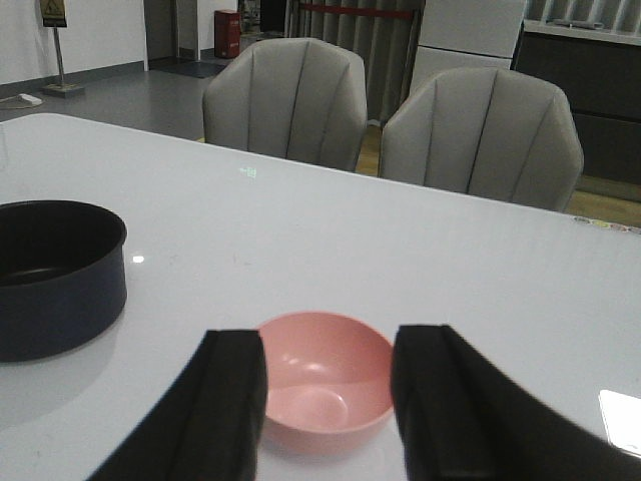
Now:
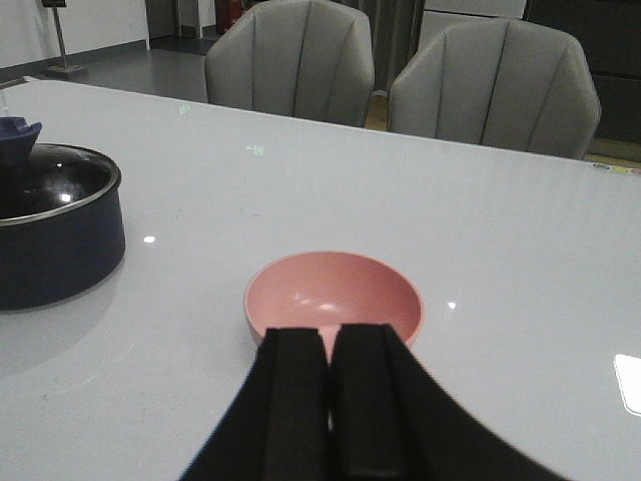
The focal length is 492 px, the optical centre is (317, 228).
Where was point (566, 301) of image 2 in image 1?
[541, 363]
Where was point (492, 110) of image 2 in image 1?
[479, 155]
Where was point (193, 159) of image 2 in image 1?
[190, 203]
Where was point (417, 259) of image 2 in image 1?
[401, 315]
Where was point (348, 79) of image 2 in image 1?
[341, 120]
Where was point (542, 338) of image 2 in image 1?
hidden
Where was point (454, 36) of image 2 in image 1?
[444, 83]
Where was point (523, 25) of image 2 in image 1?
[511, 75]
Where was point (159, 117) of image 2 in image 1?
[157, 157]
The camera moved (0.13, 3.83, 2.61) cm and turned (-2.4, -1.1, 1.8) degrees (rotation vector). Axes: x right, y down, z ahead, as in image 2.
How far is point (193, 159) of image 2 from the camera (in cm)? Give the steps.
Match in image 1: (190, 203)
Lens distortion: small
Without the rotation = (190, 203) rotated by (2.4, 1.1, -1.8) degrees = (199, 186)
Disparity in y = 186 − 159 = 27 px
Pixels from centre = 186 − 228 = -42 px
Depth = (focal length × move down − pixels from centre × move ahead) ÷ disparity = (492 × 3.83 − (-42) × 2.61) ÷ 27 = (1884.36 − (-109.62)) ÷ 27 = 1993.98 ÷ 27 = 73.9 cm
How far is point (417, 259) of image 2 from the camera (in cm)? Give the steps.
Match in image 1: (401, 315)
Lens distortion: small
Without the rotation = (401, 315) rotated by (2.4, 1.1, -1.8) degrees = (413, 291)
Disparity in y = 291 − 259 = 32 px
Pixels from centre = 291 − 228 = 63 px
Depth = (focal length × move down − pixels from centre × move ahead) ÷ disparity = (492 × 3.83 − 63 × 2.61) ÷ 32 = (1884.36 − 164.43) ÷ 32 = 1719.93 ÷ 32 = 53.7 cm
